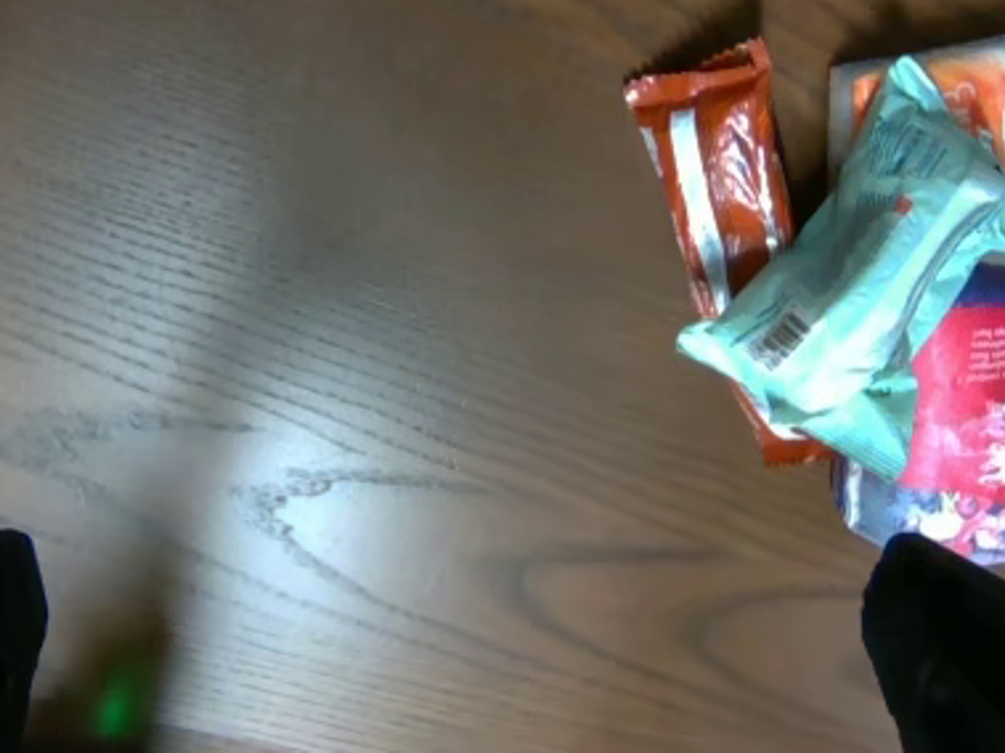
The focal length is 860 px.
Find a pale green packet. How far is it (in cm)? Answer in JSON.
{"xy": [820, 332], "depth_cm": 28.3}
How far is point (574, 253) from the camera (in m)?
0.336
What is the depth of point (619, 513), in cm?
38.0
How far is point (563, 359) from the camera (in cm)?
35.1
